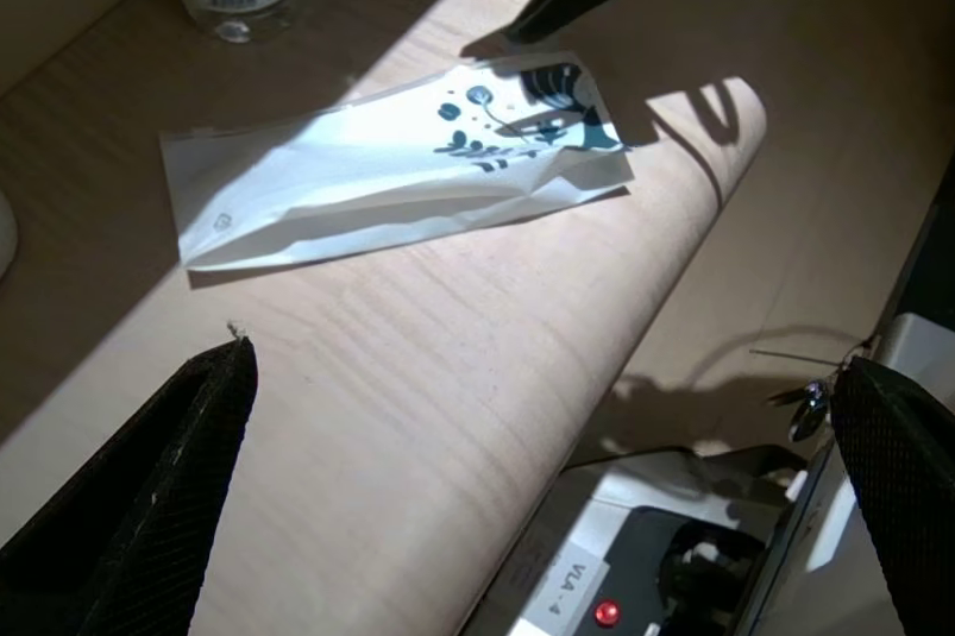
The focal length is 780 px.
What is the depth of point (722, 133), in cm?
45.7
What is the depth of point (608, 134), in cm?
44.0
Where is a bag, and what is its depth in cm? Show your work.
Position in the image: (401, 165)
Edges: (174, 208), (609, 117)
Span in pixels = √((609 - 174)² + (208 - 117)²) = 444 px
Actual span ≈ 24.5 cm
Depth = focal length × actual span / span in pixels = 780 × 24.5 / 444 = 43.0 cm
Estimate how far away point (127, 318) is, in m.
0.37
